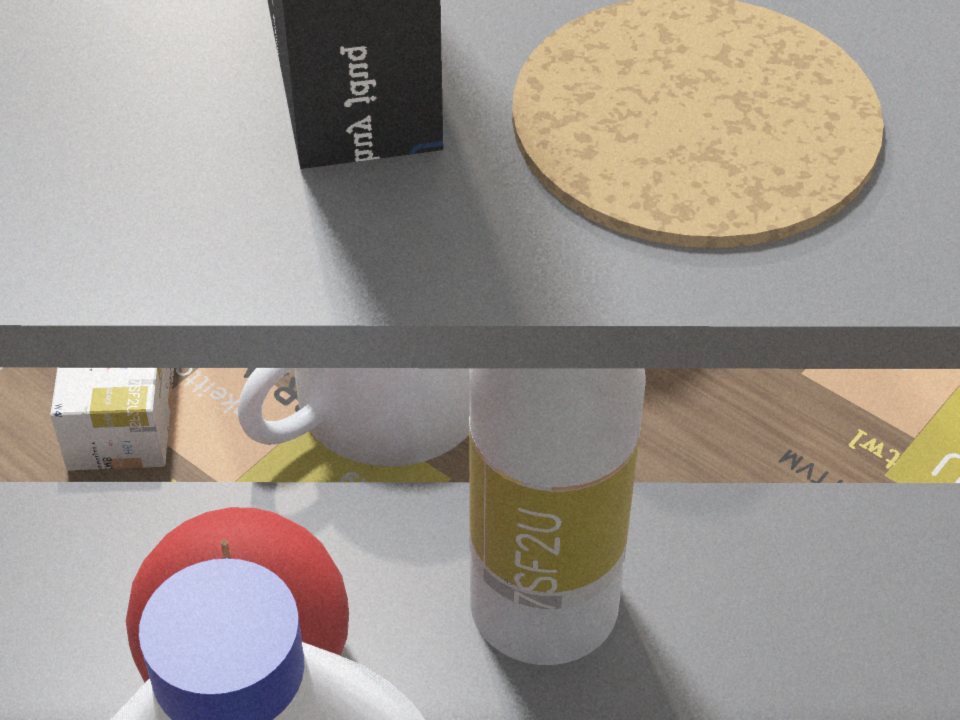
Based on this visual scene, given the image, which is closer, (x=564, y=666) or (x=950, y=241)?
(x=950, y=241)

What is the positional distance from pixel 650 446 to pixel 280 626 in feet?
1.446

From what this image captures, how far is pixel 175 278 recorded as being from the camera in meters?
0.404

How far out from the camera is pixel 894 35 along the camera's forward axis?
0.467 metres

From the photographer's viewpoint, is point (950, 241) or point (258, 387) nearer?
point (950, 241)

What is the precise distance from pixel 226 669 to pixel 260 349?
109 mm

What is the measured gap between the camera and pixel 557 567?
0.599 m

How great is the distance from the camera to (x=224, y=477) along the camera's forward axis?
0.729 metres

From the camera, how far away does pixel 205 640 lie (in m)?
0.313

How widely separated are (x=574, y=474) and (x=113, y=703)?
211mm

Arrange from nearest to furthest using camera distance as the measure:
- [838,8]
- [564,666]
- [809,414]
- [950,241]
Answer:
[950,241], [838,8], [564,666], [809,414]

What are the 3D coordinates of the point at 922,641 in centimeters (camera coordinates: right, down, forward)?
(17.5, 11.1, 65.7)

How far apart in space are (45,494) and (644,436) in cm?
26.1

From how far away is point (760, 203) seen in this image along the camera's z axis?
1.364ft

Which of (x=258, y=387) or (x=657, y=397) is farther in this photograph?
(x=657, y=397)

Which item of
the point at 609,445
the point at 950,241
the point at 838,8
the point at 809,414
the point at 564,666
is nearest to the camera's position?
the point at 950,241

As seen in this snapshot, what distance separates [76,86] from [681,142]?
0.164 metres

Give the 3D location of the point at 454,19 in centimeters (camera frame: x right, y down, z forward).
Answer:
(-0.7, -9.6, 47.1)

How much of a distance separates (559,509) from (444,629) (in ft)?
0.366

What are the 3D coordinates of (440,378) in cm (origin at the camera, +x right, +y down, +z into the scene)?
(-1.7, 0.8, 69.9)

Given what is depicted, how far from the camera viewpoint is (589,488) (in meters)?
0.567

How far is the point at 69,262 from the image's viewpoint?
0.407m

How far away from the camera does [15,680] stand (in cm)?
64.5
